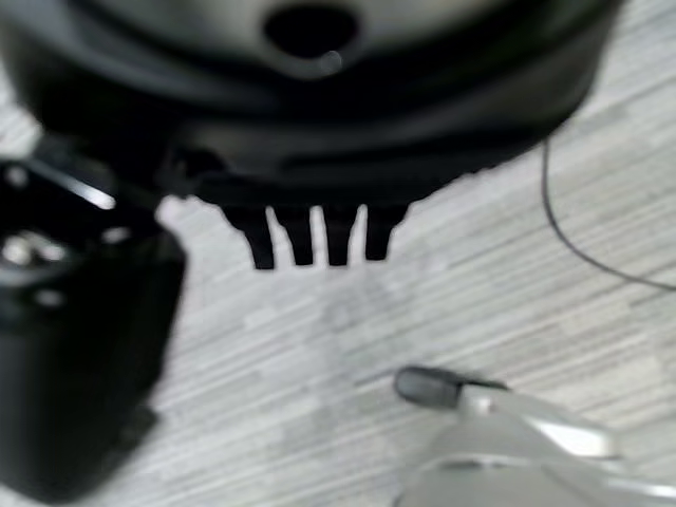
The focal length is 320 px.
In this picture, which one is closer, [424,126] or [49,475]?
[424,126]

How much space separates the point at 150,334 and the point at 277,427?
0.675m

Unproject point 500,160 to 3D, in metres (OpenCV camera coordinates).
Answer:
(0.036, -0.023, 0.070)

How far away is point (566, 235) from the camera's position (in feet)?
1.888

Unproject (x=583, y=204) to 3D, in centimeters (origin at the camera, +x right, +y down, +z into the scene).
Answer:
(44.5, -10.8, 57.5)

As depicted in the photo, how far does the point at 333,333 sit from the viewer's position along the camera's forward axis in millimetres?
664

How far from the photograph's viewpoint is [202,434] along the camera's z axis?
0.717 metres

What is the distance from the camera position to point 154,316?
82mm

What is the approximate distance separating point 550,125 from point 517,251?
598 millimetres

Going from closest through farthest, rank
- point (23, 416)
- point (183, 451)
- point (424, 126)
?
point (424, 126)
point (23, 416)
point (183, 451)

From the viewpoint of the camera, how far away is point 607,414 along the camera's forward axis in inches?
21.15

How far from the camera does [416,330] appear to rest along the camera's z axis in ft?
2.045

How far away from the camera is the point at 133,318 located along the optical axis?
0.259 feet

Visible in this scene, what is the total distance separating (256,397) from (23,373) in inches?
26.89

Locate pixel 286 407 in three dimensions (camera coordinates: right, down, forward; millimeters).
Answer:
(-106, 301, 670)

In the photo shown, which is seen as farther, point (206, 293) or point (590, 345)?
point (206, 293)

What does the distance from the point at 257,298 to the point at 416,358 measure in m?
0.364

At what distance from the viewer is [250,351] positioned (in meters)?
0.707

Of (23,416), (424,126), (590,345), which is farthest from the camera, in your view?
(590,345)

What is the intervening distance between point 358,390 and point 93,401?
604mm

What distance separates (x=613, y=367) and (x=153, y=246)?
28.44 inches

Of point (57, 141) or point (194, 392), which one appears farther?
point (194, 392)

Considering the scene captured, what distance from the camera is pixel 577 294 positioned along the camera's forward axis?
56.5cm
